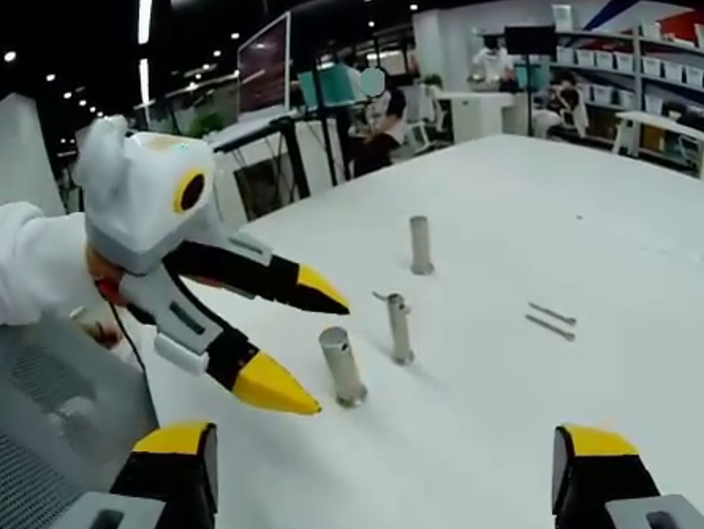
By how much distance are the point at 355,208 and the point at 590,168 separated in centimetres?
58.1

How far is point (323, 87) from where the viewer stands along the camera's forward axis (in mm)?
1754

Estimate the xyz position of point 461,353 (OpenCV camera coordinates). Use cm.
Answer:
(9.0, 7.3, 26.1)

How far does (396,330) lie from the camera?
0.248 m

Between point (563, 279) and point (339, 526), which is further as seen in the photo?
point (563, 279)

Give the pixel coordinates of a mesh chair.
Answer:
(30, 480)

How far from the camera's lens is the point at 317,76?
1728mm

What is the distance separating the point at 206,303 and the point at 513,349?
35.5 centimetres

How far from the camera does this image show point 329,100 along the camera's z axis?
1.786 m

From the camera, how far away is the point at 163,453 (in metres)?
0.105

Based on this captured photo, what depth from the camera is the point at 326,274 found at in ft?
1.349

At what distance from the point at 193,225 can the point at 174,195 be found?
0.049 m

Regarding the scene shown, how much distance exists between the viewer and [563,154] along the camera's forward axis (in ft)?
2.500

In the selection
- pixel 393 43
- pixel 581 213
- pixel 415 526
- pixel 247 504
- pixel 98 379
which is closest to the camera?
pixel 415 526

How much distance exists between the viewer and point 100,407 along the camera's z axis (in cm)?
21.9

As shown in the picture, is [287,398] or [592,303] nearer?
[287,398]

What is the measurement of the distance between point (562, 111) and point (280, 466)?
15.838 ft

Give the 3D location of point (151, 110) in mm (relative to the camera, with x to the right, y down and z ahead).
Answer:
(-3118, -2412, 4145)
